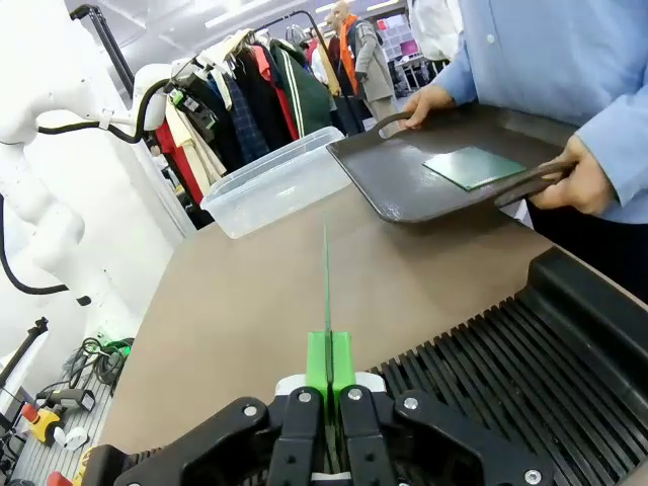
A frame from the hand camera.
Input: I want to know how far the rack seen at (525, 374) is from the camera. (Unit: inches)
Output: The rack seen at (525, 374) sits about 8.4 in away.
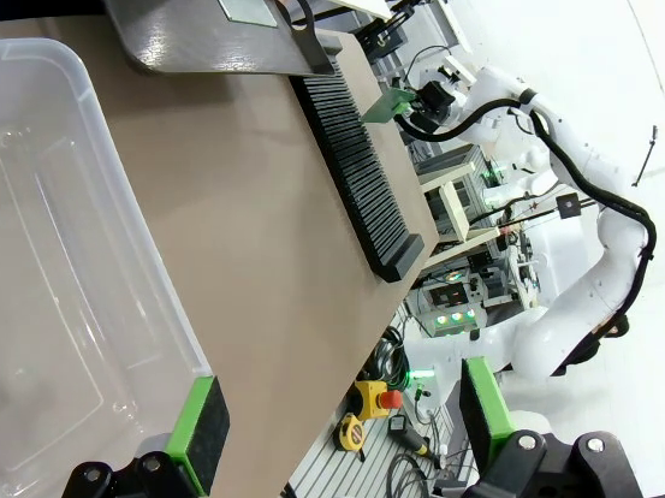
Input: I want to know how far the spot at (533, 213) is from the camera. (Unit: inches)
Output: The spot at (533, 213) sits about 103.1 in away.
